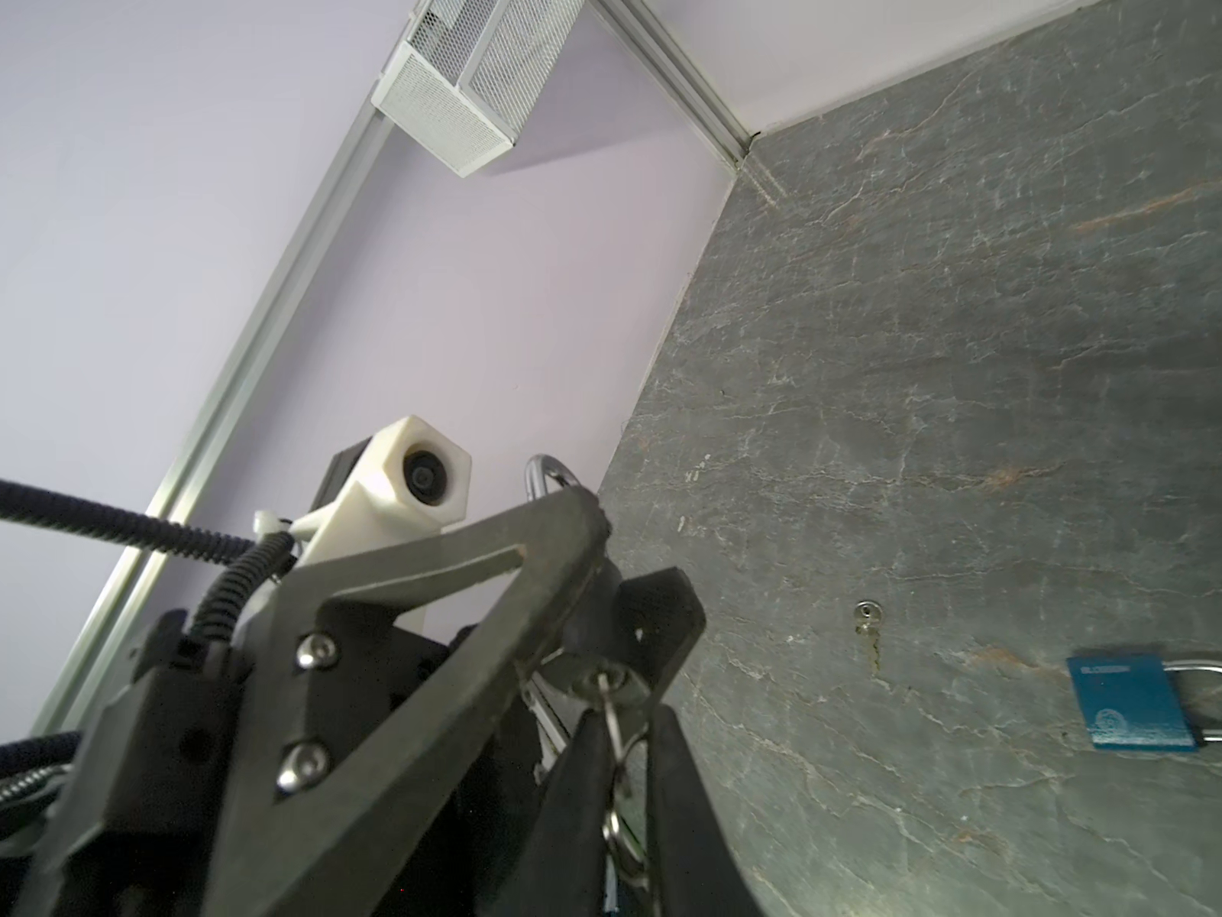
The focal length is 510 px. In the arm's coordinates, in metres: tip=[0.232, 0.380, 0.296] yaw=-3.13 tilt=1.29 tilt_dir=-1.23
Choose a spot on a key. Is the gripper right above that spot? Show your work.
Key: at (605, 692)
Going straight down, the gripper lands at: (620, 735)
Error right in the picture ≈ -0.006 m
Error up in the picture ≈ 0.008 m
Picture right, in the arm's axes = (cos(yaw), sin(yaw)) = (cos(-3.13), sin(-3.13)) = (-1.000, -0.012)
Picture up, in the arm's axes = (-sin(yaw), cos(yaw)) = (0.012, -1.000)
Move = error right × picture right + error up × picture up = -0.006 × (-1.000, -0.012) + 0.008 × (0.012, -1.000) = (0.006, -0.008) m
New position = tip + move = (0.232, 0.380) + (0.006, -0.008) = (0.238, 0.372) m
Length of the move = √(0.006² + (-0.008)²) = 0.010 m
Lined up (within 0.02 m)? 0.010 < 0.02, so yes
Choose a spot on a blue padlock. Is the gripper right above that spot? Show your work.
Blue padlock: at (1130, 711)
Going straight down, the gripper lands at: (620, 735)
Error right in the picture ≈ 0.041 m
Error up in the picture ≈ 0.033 m
Picture right, in the arm's axes = (cos(yaw), sin(yaw)) = (cos(-3.13), sin(-3.13)) = (-1.000, -0.012)
Picture up, in the arm's axes = (-sin(yaw), cos(yaw)) = (0.012, -1.000)
Move = error right × picture right + error up × picture up = 0.041 × (-1.000, -0.012) + 0.033 × (0.012, -1.000) = (-0.041, -0.033) m
New position = tip + move = (0.232, 0.380) + (-0.041, -0.033) = (0.191, 0.347) m
Length of the move = √((-0.041)² + (-0.033)²) = 0.053 m
Lined up (within 0.02 m)? 0.053 ≥ 0.02, so no
